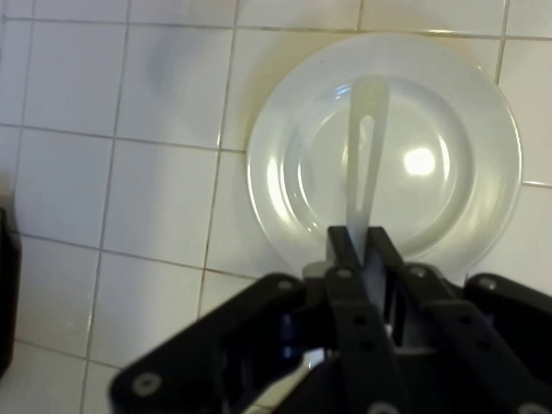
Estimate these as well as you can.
Answer this for the image: the white plate at pixel <491, 161> closer to the camera than the spot at <495, 357>? True or false? false
From the camera, how far is the spot at <379, 330> in centimetres? 9.3
How far away from the viewer does the spot at <88, 42> sit in centimetres? 42.6
Please tell me the depth of the spot at <219, 66> as seen from the camera. Answer in centimetres. 39.0
In this picture, how far from the camera is the spot at <433, 300> in centimetres? 10.8
Between the white plate at pixel <491, 161> and the spot at <495, 357>, how far is it in centimetres? 27.5
Report the depth value at the spot at <110, 278>. Answer in centimetres. 42.1
